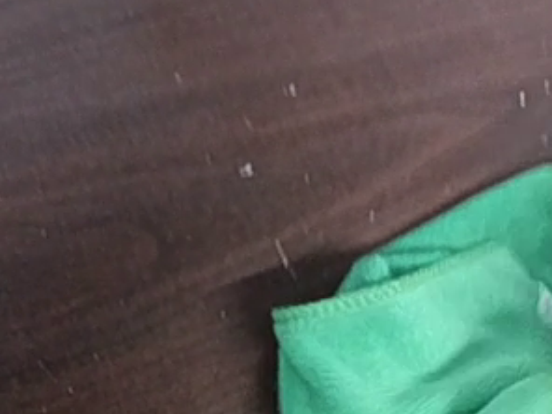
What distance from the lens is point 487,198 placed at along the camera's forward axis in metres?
0.29

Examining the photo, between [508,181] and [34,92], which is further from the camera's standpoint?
[508,181]

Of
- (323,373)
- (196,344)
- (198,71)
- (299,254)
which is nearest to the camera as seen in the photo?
(323,373)

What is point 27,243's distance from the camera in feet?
0.81

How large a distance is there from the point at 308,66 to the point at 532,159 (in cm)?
12.8

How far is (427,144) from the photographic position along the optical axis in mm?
301

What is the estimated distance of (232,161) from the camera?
279 mm

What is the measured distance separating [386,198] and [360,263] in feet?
0.12

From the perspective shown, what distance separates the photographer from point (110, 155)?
0.27 m

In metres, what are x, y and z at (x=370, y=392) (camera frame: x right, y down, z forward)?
(0.035, 0.069, 0.225)

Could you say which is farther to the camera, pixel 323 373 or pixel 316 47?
pixel 316 47

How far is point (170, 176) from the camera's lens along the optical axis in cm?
27.1

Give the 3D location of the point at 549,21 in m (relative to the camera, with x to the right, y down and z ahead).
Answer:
(0.169, -0.109, 0.349)

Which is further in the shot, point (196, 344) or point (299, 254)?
point (299, 254)

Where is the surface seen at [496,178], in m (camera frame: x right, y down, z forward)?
(0.111, -0.013, 0.303)

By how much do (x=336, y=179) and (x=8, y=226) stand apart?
0.15 meters

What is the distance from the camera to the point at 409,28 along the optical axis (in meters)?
0.32

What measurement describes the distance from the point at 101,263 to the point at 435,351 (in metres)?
0.14

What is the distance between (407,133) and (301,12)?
0.275 feet

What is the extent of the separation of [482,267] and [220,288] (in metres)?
0.11

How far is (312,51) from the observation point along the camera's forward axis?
0.31 meters

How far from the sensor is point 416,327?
23.5cm

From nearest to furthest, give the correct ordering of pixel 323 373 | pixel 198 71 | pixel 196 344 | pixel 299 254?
pixel 323 373 < pixel 196 344 < pixel 299 254 < pixel 198 71
